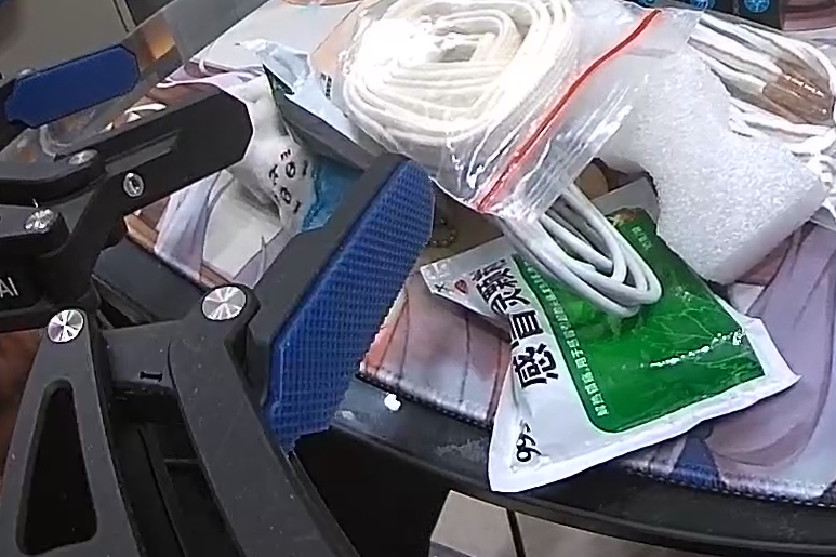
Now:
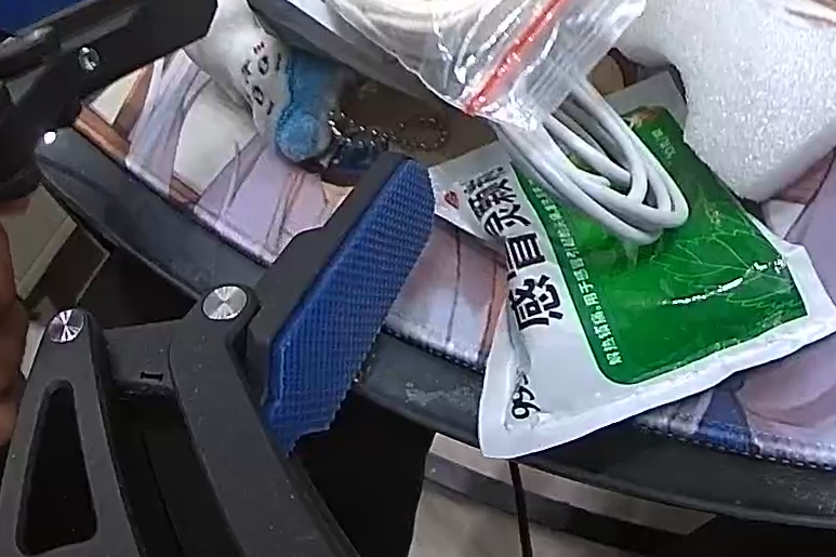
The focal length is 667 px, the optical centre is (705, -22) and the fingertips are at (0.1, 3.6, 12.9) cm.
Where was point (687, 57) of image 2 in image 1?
[658, 166]
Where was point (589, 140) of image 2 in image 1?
[577, 234]
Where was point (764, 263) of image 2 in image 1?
[726, 333]
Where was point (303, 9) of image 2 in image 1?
[330, 123]
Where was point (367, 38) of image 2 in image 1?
[388, 150]
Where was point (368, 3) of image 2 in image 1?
[388, 121]
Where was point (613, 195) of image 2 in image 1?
[599, 277]
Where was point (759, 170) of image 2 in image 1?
[720, 257]
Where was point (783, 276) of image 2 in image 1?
[743, 343]
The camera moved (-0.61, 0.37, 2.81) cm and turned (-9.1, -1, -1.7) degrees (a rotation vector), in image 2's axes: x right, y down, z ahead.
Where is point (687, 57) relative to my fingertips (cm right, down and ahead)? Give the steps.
In image 1: (658, 166)
Lens distortion: too large to triangulate
Depth by eye ~ 13.7 cm
Right of the camera = (x - centre x) * depth / focal length = (687 - 705) * 13.7 / 667 = -0.4 cm
Down from the camera = (y - centre y) * depth / focal length = (57 - (-22)) * 13.7 / 667 = 1.6 cm
Offset = (right, down, depth) - fingertips = (-0.4, 1.6, 13.7) - (0.1, 3.6, 12.9) = (-0.5, -2.0, 0.8) cm
Would closing now pinch that exact spot? maybe
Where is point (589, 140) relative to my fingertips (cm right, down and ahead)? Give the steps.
In image 1: (577, 234)
Lens distortion: too large to triangulate
Depth by eye ~ 11.8 cm
Right of the camera = (x - centre x) * depth / focal length = (589 - 705) * 11.8 / 667 = -2.1 cm
Down from the camera = (y - centre y) * depth / focal length = (140 - (-22)) * 11.8 / 667 = 2.9 cm
Offset = (right, down, depth) - fingertips = (-2.1, 2.9, 11.8) - (0.1, 3.6, 12.9) = (-2.2, -0.7, -1.1) cm
Would closing now pinch that exact spot? maybe
